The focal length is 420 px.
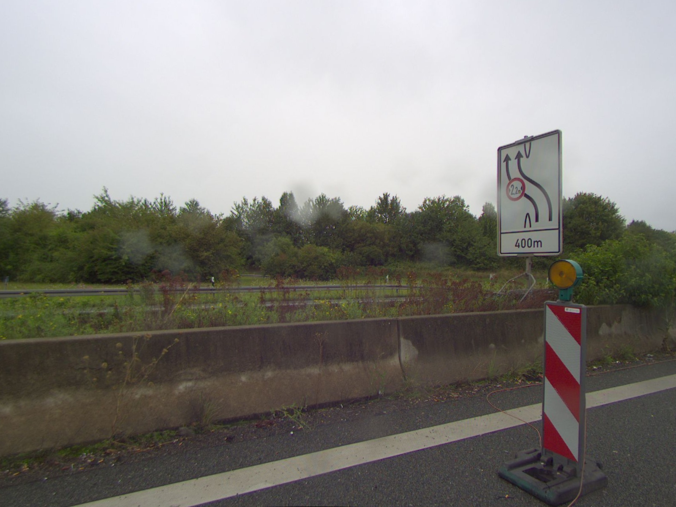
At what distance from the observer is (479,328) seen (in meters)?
5.52

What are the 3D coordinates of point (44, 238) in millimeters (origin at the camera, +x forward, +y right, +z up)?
(34512, -25193, 1270)

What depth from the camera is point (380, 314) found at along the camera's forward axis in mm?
4976

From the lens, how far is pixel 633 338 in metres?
7.19

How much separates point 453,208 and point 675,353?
65.0 m

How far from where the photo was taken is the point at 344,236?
62555 mm

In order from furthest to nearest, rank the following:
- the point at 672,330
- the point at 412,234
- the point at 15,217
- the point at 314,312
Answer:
the point at 412,234 > the point at 15,217 > the point at 672,330 > the point at 314,312

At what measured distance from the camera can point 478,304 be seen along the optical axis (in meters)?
5.84

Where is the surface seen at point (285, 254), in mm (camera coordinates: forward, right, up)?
(40253, -5088, -91)

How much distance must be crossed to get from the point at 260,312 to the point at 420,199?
64302 mm

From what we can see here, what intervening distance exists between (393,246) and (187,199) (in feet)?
117

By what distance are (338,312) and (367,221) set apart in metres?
58.5

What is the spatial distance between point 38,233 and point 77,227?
3011 mm

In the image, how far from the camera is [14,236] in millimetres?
34757

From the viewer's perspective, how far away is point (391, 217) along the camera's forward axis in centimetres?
6846

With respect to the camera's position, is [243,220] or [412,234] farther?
[243,220]

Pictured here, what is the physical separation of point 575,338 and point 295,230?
6019 centimetres

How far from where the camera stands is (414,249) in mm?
63630

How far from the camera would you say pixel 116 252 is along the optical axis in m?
30.5

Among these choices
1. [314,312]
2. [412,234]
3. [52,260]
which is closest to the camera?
[314,312]

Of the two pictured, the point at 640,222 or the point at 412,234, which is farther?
the point at 640,222

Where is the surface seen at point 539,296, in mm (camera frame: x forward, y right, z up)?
(3095, 1455, -299)
